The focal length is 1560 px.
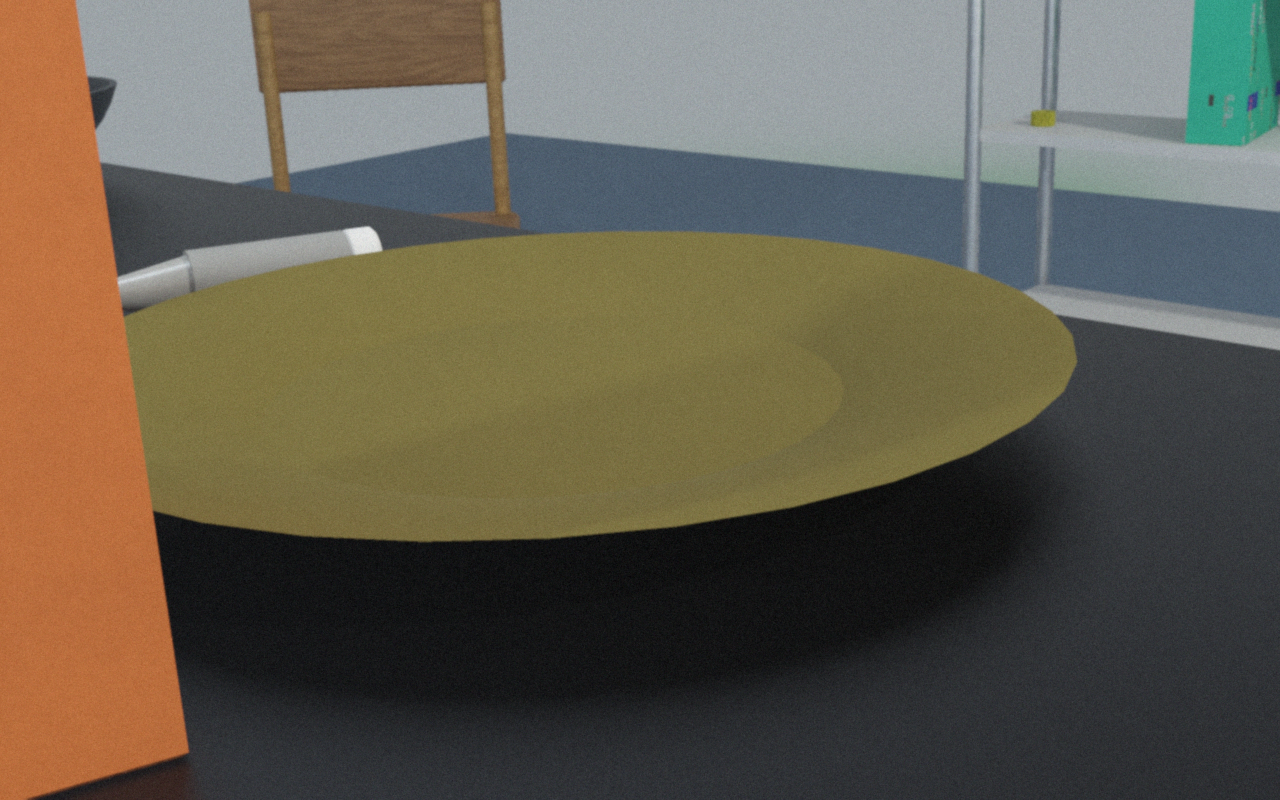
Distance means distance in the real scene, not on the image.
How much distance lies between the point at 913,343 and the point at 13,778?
20.3 centimetres

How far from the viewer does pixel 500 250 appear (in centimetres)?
41.5

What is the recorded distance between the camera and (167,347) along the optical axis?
34.4 cm

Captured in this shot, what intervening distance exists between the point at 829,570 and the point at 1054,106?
6.076 ft

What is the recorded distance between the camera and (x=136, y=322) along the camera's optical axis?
0.355m

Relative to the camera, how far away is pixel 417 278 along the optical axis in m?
0.399

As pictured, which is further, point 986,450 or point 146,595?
point 986,450

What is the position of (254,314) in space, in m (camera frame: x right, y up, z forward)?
(-0.091, 0.020, 0.370)

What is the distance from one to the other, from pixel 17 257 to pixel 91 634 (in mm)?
47

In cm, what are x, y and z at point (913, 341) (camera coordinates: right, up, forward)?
(5.8, 1.2, 33.2)

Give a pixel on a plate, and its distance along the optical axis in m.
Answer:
[576, 383], 0.334 m

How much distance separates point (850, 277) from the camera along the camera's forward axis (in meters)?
0.377

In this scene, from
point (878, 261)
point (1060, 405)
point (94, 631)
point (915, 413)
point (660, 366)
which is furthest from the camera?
point (878, 261)

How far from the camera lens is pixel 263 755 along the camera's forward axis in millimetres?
201

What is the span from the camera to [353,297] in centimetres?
38.6

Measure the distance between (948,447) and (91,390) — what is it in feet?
0.445

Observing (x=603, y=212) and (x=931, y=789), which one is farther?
(x=603, y=212)

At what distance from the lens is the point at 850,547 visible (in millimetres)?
256
